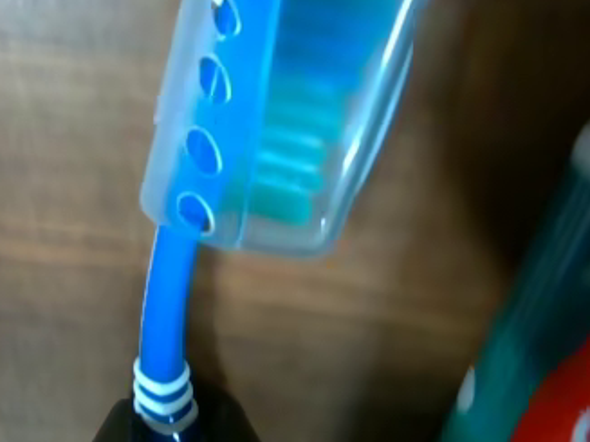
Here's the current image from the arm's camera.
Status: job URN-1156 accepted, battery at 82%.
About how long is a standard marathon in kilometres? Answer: A standard marathon is about 42.2 kilometres long.
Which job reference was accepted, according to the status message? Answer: URN-1156
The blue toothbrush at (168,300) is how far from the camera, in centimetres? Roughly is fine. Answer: 8 cm
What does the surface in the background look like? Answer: Brown, wood-like surface
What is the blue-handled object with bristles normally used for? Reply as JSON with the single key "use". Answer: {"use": "brushing teeth"}
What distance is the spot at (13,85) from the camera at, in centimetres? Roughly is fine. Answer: 7 cm
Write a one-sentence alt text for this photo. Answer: A blue toothbrush with a clear cover over its bristles, with a green and red object at the right edge.
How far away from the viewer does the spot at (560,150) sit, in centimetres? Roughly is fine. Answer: 8 cm
